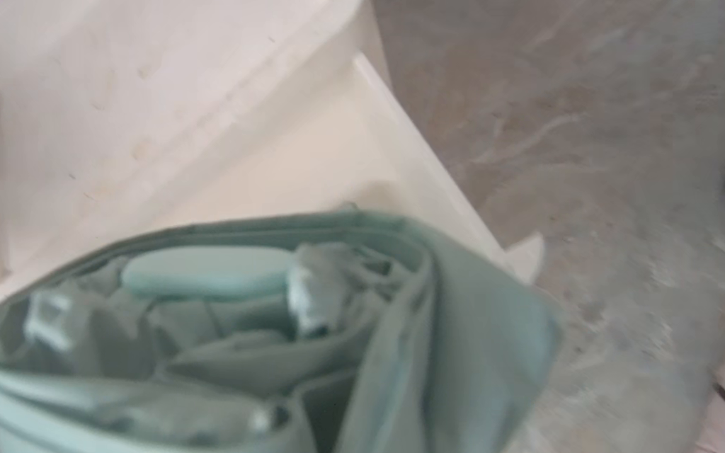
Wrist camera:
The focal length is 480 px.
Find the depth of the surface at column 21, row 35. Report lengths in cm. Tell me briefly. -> Depth: 30.3 centimeters.
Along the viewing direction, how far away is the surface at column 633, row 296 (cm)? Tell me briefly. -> The surface at column 633, row 296 sits about 41.1 centimeters away.
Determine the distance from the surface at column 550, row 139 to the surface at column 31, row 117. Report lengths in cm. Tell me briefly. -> About 42.4 centimeters apart.
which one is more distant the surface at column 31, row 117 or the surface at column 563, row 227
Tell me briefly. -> That's the surface at column 563, row 227.
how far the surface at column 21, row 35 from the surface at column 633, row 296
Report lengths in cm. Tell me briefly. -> ~48.3 centimeters
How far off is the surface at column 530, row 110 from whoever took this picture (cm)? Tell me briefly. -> That's 48.8 centimeters.
